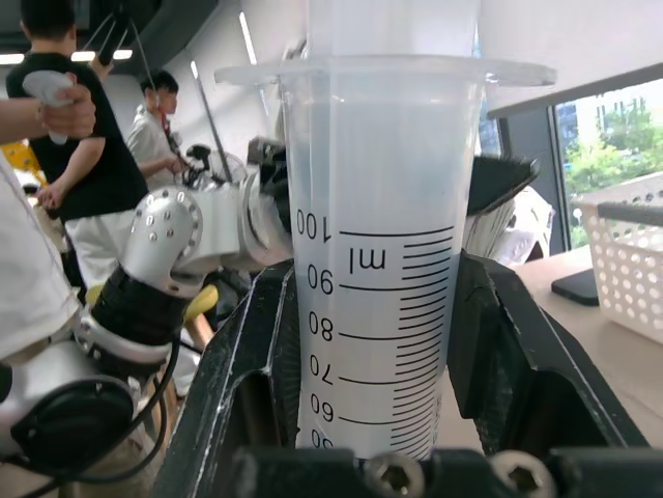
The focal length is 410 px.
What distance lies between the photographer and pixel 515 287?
0.246 feet

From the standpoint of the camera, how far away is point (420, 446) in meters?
0.097

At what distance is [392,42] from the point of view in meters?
0.070

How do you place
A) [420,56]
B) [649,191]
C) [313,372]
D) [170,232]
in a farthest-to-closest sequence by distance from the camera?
[649,191] > [170,232] > [313,372] > [420,56]

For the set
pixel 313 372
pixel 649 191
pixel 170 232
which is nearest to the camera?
pixel 313 372

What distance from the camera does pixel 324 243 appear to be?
0.253 feet

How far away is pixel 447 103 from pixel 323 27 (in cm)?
2.6

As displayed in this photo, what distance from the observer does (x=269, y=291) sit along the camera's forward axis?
0.260 feet

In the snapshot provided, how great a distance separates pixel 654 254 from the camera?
332 millimetres

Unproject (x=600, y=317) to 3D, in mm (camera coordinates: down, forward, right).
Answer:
(69, 393, 267)

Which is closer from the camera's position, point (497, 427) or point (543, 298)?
point (497, 427)

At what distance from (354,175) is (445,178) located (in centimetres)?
1.7

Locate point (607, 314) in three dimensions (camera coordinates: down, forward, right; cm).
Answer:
(6.4, 38.5, 26.8)

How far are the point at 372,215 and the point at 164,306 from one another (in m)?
0.235

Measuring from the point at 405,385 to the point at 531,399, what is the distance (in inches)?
1.17

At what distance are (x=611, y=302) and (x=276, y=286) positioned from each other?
0.409m

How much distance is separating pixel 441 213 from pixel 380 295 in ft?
0.062

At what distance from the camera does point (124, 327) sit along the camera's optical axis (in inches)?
10.61

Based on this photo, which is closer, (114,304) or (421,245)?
(421,245)

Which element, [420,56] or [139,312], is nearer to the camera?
[420,56]

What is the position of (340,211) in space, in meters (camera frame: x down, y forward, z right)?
(-0.007, 0.074, 0.003)

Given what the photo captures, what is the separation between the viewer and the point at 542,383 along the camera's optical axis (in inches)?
2.38

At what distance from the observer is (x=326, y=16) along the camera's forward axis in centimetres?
7.1
